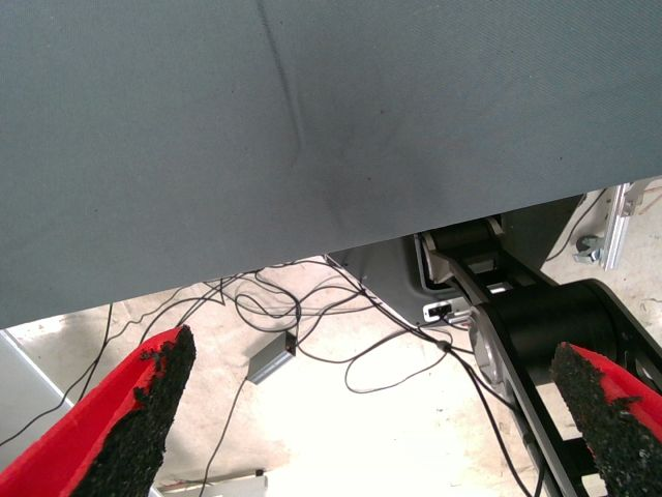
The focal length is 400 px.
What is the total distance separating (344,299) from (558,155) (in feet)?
3.635

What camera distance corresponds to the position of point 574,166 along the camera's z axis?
23.6cm

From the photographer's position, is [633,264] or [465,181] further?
[633,264]

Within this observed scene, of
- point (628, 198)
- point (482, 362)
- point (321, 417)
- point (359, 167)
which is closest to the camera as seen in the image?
point (359, 167)

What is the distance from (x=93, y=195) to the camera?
223 millimetres

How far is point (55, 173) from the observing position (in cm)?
21.5

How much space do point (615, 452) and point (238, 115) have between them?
0.200m

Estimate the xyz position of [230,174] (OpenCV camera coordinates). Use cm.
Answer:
(-6.0, -4.3, 22.3)

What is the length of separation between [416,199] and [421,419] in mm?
1632

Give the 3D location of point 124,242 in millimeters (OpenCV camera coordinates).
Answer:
(-127, -6, 239)

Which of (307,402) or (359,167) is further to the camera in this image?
(307,402)

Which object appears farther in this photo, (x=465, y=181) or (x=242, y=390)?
(x=242, y=390)

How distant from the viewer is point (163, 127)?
0.677ft

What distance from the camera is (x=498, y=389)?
517 millimetres

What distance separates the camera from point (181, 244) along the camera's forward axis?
243 millimetres

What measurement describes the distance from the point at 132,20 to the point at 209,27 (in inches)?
1.33

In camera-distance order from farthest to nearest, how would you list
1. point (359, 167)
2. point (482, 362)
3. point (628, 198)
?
point (628, 198)
point (482, 362)
point (359, 167)

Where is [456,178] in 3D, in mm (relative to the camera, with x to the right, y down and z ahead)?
(69, -43, 235)

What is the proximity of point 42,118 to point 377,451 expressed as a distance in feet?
6.100

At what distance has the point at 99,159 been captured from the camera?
21.3 centimetres

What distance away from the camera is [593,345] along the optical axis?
0.502 m

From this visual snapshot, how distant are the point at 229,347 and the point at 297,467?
77.8 cm

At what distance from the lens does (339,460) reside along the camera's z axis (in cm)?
178.2
